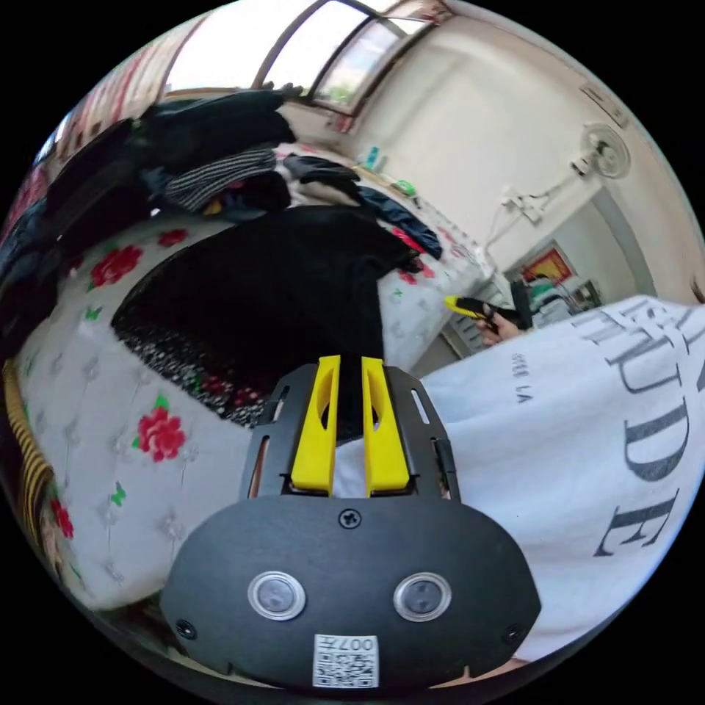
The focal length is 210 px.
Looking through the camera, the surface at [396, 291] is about 681 mm away.
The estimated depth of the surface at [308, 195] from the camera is 673 mm.
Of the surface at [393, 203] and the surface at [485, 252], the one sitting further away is the surface at [485, 252].
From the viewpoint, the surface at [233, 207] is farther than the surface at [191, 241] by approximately 80 mm.
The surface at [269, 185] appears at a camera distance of 508 mm.
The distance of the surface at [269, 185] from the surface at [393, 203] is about 837 mm.
